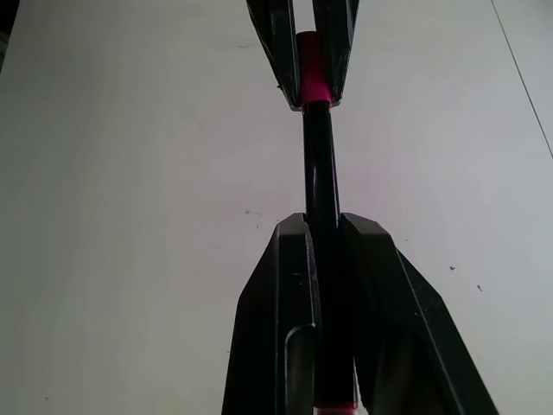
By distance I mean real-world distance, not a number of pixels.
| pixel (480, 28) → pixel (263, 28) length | 13 inches |
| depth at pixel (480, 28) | 13 inches |
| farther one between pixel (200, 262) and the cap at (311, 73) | Pixel (200, 262) |
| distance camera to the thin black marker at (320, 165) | 4 inches |
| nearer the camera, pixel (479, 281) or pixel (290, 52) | Pixel (290, 52) |
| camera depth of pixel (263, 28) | 4 inches |
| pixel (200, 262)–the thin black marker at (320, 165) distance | 4 inches |
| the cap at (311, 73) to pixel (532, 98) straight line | 12 inches |
